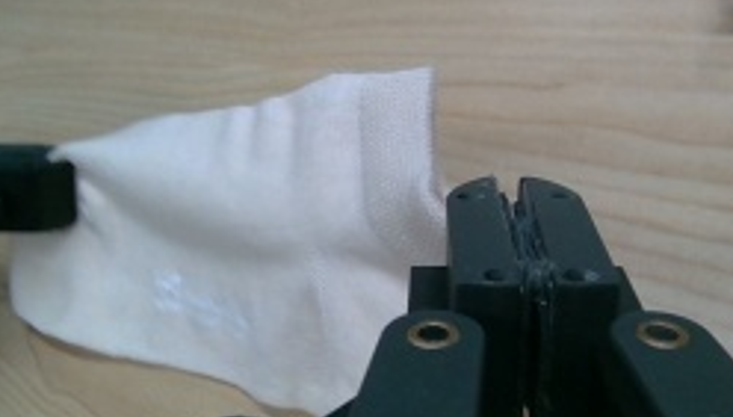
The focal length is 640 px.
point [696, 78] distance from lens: 171 millimetres
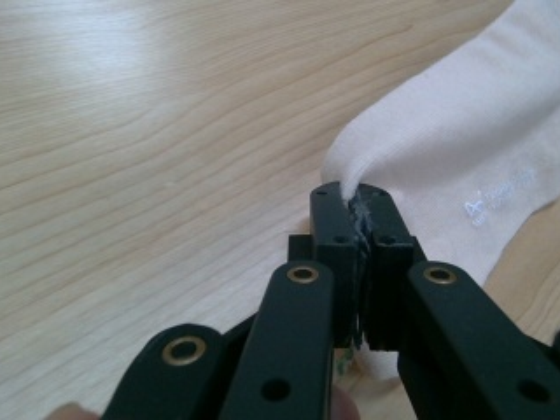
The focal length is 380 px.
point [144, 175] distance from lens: 135 millimetres
